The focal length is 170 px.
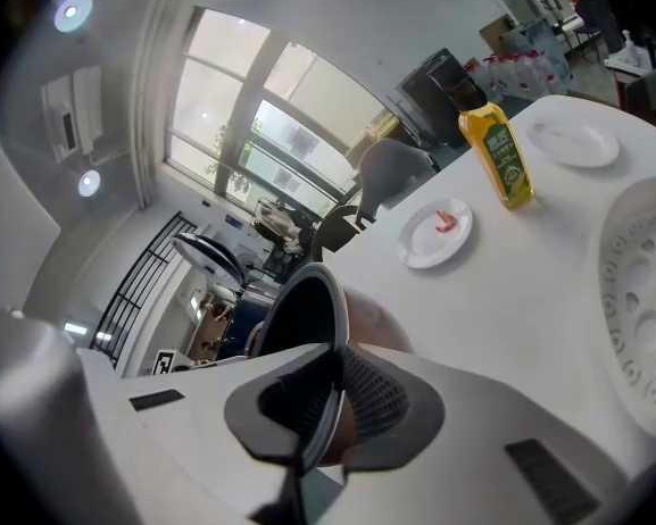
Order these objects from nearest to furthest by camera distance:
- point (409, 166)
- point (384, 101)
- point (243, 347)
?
1. point (243, 347)
2. point (409, 166)
3. point (384, 101)

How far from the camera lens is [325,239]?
4.908 ft

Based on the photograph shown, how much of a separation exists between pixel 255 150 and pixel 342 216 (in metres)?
3.382

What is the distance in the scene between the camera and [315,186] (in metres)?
3.838

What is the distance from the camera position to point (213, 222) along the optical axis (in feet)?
15.907

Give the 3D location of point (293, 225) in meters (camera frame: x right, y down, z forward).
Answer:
(-0.856, -0.919, 4.236)

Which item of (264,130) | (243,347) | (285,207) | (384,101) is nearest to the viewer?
(243,347)

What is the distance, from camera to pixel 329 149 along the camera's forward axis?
3.121m

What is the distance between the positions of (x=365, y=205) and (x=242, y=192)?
4413mm

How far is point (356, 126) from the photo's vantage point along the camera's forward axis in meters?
2.655

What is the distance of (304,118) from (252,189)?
2251mm

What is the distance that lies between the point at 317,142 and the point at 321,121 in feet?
1.431

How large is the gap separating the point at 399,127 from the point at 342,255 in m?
2.542

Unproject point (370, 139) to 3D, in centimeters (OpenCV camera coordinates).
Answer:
(64.1, -195.1, 232.7)

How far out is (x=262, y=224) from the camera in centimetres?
432.1

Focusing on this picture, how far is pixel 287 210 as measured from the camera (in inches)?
160.52

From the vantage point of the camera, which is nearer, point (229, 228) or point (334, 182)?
point (334, 182)

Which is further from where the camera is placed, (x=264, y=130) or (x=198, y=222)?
(x=198, y=222)

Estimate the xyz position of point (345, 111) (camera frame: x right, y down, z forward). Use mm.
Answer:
(266, -2685, 2482)

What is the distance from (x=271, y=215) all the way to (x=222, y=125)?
237.8cm

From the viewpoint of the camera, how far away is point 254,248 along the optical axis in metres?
5.534

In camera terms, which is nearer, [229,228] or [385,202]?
[385,202]

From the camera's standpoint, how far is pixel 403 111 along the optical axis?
72.50 inches
